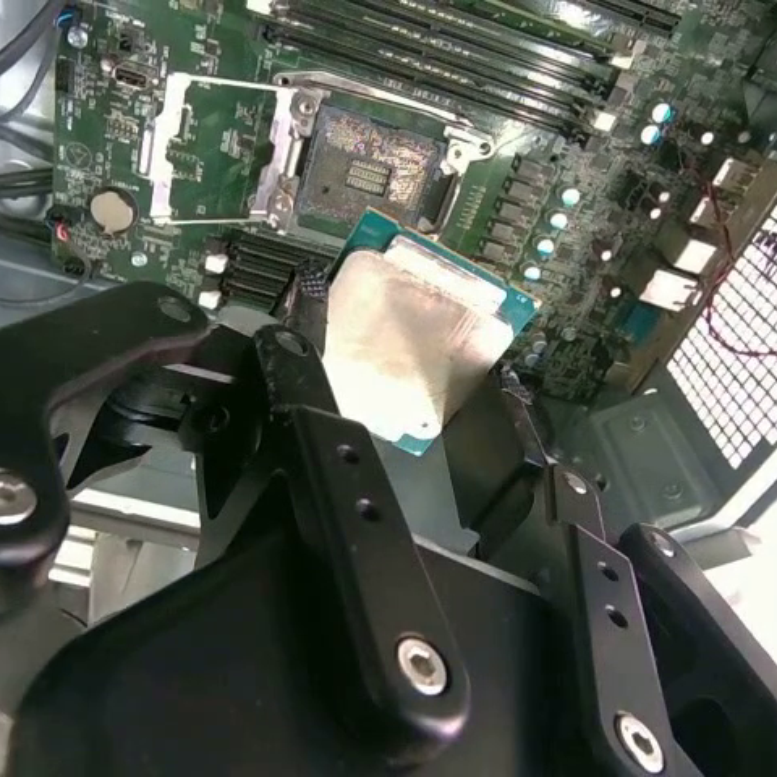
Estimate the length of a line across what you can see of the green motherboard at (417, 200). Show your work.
Physical size: about 30.1 cm
Edges: (55, 200), (695, 200)
Apparent size = 695 - 55 = 640 px
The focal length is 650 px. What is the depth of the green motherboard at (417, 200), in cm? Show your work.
Distance from the camera = focal length * physical size / apparent size = 650 * 30.1 / 640 = 30.6 cm
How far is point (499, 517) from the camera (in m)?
0.122
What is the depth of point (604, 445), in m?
0.303
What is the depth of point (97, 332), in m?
0.089
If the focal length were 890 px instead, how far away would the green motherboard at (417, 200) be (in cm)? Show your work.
Distance from the camera = focal length * physical size / apparent size = 890 * 30.1 / 640 = 41.9 cm
